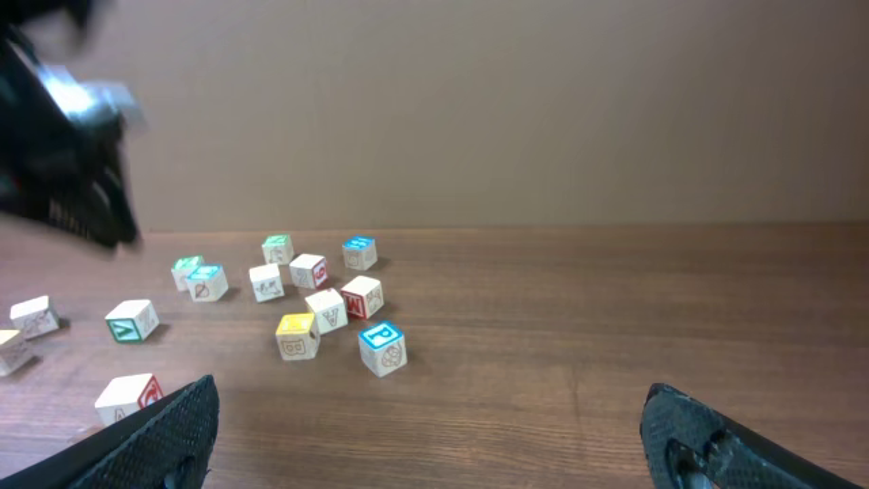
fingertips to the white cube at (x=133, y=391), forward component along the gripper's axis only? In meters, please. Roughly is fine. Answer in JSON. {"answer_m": 0.18}
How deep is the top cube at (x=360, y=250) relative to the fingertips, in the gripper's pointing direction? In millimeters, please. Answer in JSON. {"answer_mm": 404}
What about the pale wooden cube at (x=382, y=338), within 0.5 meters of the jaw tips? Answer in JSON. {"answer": true}
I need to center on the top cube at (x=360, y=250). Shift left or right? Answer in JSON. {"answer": "left"}
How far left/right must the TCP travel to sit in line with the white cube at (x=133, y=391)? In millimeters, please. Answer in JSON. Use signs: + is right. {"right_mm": -225}
